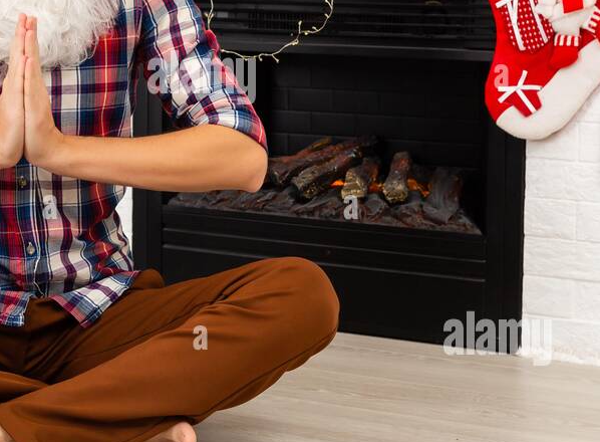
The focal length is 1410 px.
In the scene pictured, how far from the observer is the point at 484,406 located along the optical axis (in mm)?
2389

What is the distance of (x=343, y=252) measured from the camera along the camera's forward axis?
290cm

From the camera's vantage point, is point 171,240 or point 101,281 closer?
point 101,281

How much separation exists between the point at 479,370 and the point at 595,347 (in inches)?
9.8

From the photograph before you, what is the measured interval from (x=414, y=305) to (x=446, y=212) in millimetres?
198

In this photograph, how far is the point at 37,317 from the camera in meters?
1.93

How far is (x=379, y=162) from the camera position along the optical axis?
3.08 meters

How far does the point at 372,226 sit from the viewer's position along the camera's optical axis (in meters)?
2.87

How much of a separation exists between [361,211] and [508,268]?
0.32m

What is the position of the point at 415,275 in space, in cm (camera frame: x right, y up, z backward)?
(23, -11, -285)

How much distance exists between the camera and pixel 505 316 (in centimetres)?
280

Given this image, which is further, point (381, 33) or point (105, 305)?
point (381, 33)

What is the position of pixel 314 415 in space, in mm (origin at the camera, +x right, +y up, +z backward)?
(22, -311, -2292)

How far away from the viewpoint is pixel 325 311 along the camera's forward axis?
6.19 feet

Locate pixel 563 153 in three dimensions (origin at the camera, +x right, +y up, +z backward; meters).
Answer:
(0.50, 0.13, -2.72)

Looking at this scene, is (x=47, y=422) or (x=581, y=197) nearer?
(x=47, y=422)

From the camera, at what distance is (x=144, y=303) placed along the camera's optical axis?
1.96 metres

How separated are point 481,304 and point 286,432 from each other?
75cm

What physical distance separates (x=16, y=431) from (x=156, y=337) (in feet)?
0.70

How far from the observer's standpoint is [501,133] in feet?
9.04

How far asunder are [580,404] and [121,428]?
923 millimetres
